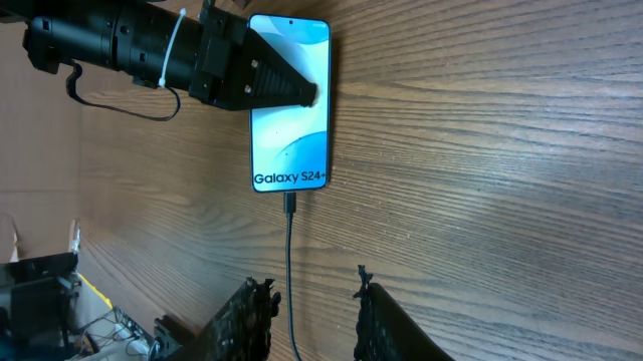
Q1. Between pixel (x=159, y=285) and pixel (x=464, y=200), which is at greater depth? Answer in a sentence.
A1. Pixel (x=159, y=285) is deeper.

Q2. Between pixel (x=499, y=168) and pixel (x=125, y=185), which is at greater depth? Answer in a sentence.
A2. Pixel (x=125, y=185) is deeper.

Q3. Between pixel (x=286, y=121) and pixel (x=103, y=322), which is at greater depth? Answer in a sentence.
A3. Pixel (x=103, y=322) is deeper.

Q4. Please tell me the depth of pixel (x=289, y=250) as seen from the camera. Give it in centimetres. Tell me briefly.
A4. Looks like 35.9 centimetres.

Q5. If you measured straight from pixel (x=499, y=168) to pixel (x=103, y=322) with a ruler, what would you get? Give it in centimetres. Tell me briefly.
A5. Looks like 308.5 centimetres.

